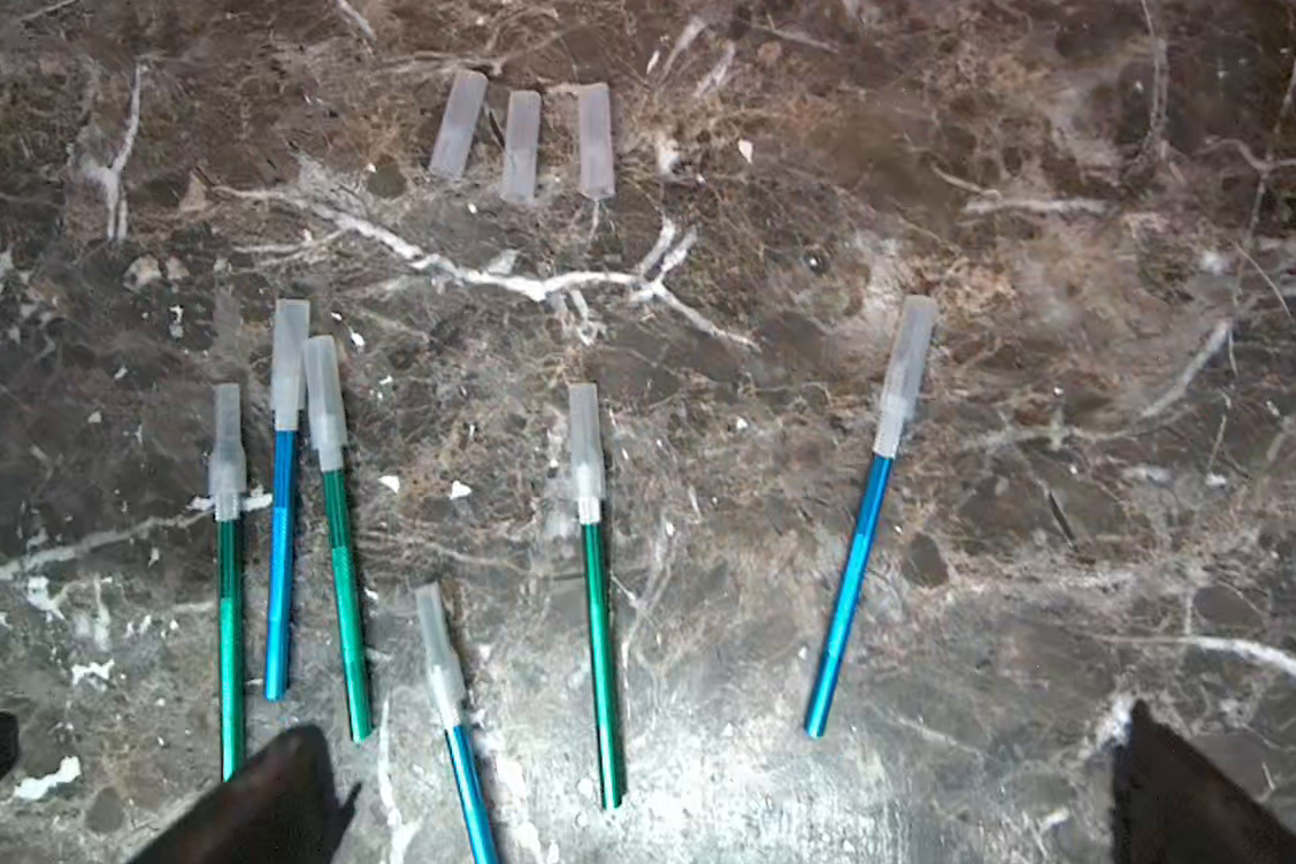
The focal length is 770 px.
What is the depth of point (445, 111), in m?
0.312
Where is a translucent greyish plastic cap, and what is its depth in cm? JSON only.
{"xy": [455, 134], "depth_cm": 30.0}
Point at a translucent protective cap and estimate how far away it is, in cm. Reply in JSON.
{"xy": [915, 329], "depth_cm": 27.1}
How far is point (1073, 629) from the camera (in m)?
0.267
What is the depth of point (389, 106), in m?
0.315
